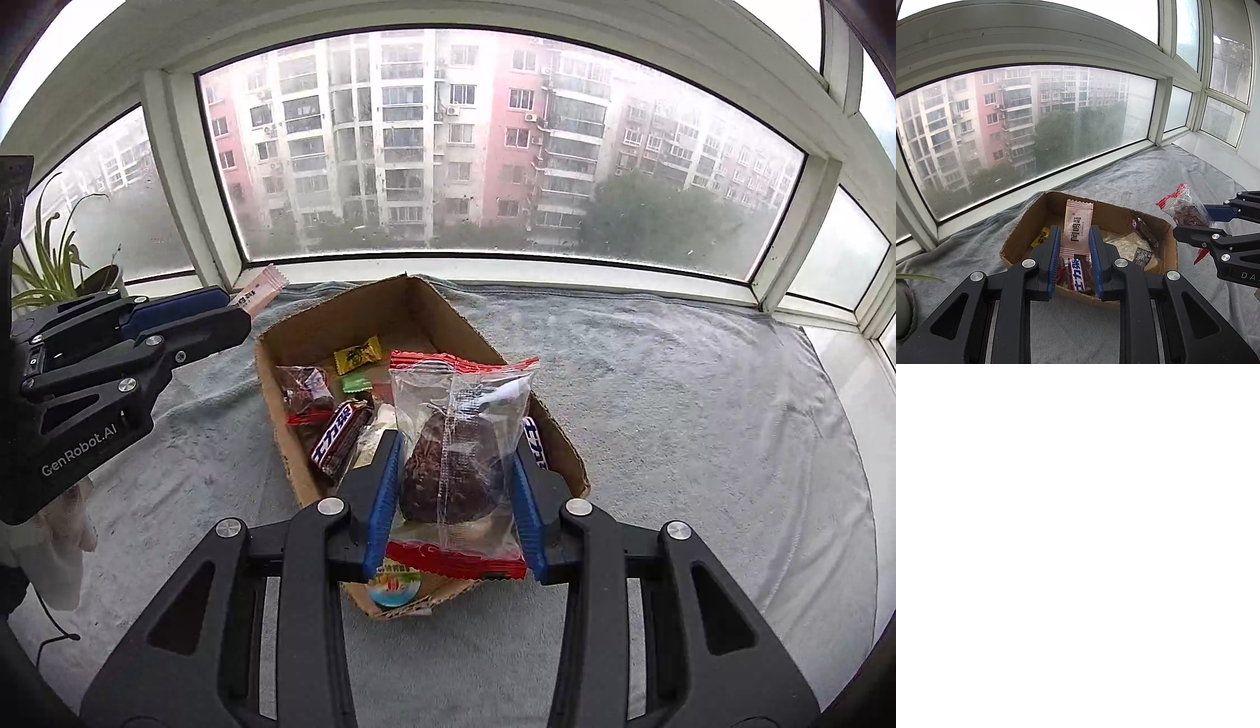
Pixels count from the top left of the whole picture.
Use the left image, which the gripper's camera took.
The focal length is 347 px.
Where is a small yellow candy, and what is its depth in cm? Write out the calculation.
Pixel: (357, 353)
Opposite edges: (333, 364), (382, 348)
Size in pixels = sqrt((382 - 333)^2 + (364 - 348)^2) = 52 px
True size ≈ 4.9 cm
Distance from the camera = focal length * true size / size in pixels = 347 * 4.9 / 52 = 32.7 cm
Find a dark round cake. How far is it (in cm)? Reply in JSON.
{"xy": [454, 448], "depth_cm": 9.7}
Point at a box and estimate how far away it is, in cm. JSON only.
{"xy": [279, 403], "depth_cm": 25.6}
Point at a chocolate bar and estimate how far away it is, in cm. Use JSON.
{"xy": [339, 433], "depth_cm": 23.7}
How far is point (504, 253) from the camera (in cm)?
42.3
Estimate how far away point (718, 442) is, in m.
0.27
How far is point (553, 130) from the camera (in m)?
0.30
